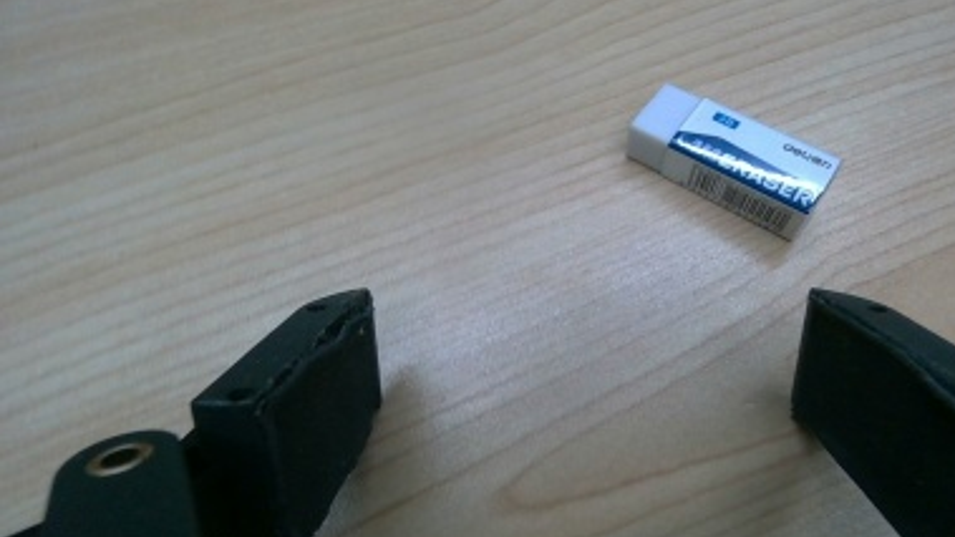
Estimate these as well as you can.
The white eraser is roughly 1.9cm across.
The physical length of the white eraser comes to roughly 4.2cm.
